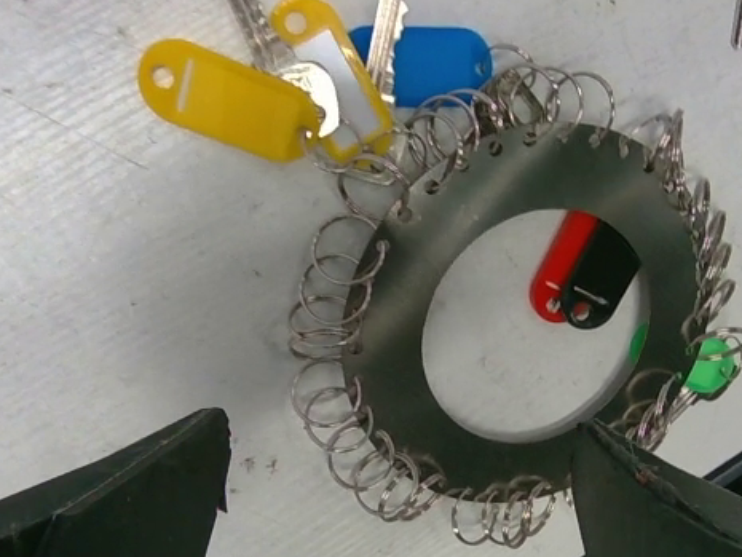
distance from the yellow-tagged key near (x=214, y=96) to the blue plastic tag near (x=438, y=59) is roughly 0.066m
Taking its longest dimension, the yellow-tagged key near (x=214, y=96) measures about 0.047m.
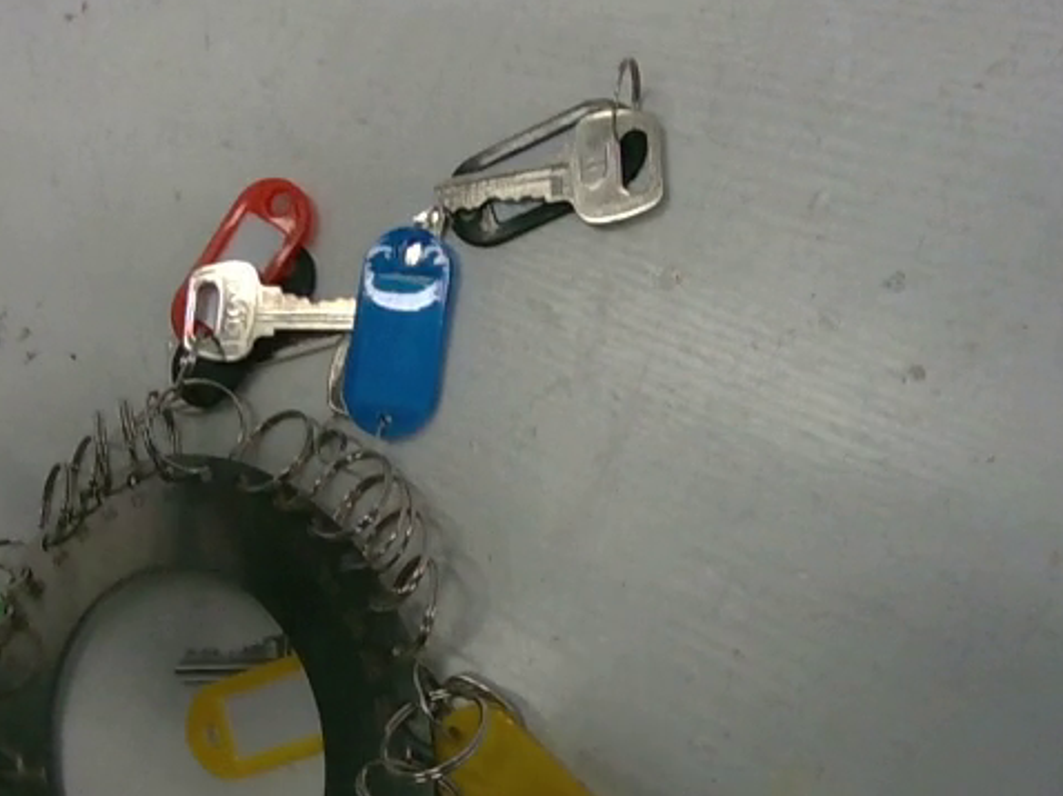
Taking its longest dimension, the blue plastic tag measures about 0.046m.
